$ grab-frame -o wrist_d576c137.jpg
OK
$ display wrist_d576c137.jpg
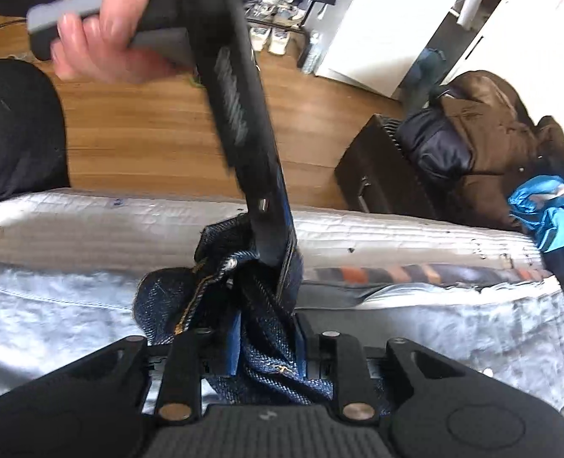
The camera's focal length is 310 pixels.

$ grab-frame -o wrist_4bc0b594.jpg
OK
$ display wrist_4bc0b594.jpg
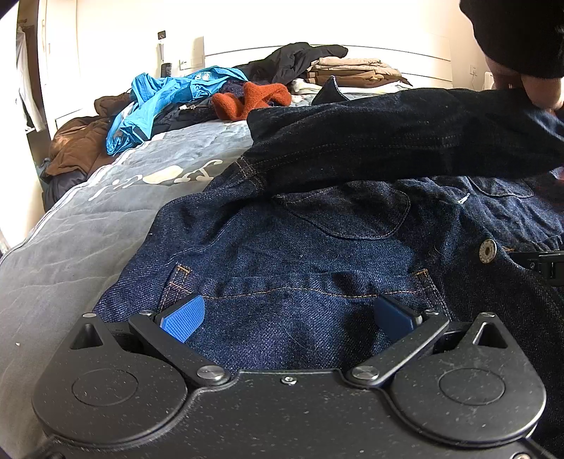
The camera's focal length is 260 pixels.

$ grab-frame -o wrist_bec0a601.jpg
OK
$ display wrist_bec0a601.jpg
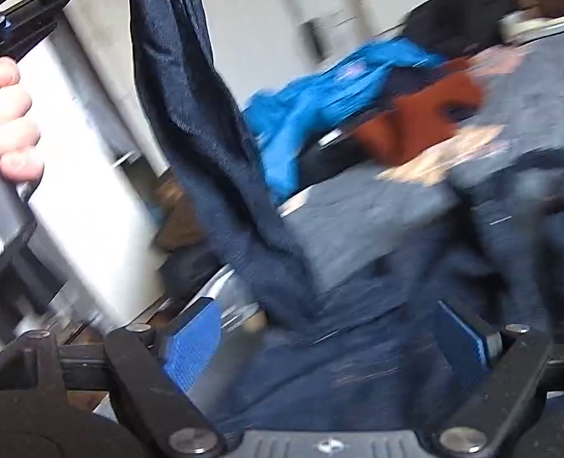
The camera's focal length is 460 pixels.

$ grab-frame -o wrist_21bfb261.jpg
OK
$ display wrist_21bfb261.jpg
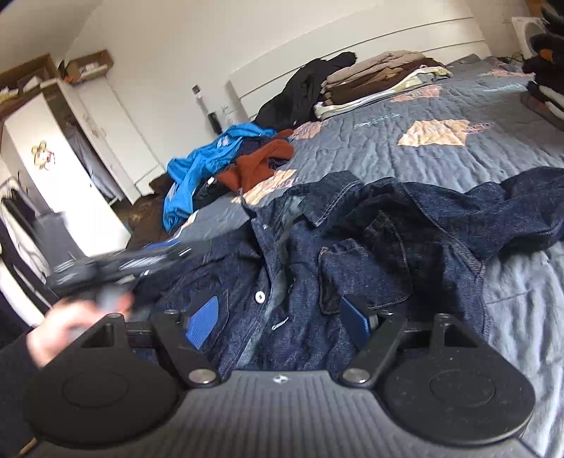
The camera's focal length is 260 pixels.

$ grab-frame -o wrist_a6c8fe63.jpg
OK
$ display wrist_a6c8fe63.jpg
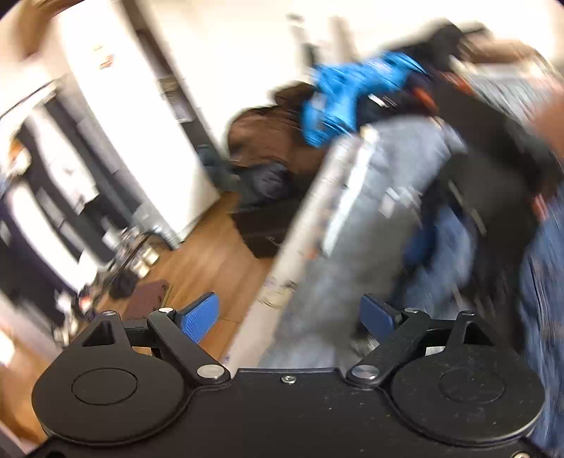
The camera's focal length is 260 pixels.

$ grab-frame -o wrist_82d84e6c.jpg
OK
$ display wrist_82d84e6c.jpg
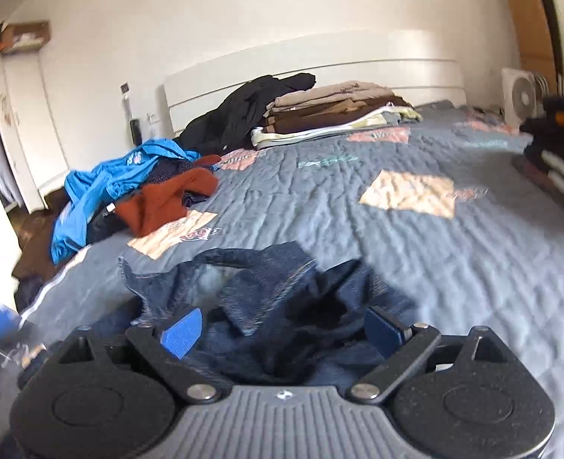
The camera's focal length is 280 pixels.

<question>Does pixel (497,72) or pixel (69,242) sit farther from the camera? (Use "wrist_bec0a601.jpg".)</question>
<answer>pixel (69,242)</answer>
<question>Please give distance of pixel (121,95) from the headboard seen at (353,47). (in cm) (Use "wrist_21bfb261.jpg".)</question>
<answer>around 200.4 cm</answer>
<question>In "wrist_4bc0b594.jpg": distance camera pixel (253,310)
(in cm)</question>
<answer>around 14.2 cm</answer>
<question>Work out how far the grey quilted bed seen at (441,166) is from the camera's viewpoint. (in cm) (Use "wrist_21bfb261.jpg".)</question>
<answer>around 42.2 cm</answer>
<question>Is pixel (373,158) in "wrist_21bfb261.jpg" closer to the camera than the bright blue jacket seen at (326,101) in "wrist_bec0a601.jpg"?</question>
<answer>yes</answer>
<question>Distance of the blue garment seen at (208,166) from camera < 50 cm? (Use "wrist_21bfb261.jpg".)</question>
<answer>no</answer>
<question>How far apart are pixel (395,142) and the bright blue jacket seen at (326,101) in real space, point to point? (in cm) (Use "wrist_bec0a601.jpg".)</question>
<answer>around 24.0 cm</answer>
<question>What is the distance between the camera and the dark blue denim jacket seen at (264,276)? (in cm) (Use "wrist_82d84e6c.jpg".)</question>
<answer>around 28.6 cm</answer>
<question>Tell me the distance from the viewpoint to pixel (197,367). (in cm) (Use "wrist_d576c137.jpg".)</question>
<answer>around 7.2 cm</answer>
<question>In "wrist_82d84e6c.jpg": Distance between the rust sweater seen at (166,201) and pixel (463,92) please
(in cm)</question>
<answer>around 157.0 cm</answer>
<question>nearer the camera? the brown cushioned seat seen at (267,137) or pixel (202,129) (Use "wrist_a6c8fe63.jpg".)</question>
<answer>the brown cushioned seat seen at (267,137)</answer>
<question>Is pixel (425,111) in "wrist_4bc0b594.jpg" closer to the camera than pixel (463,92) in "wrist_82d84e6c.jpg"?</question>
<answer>yes</answer>
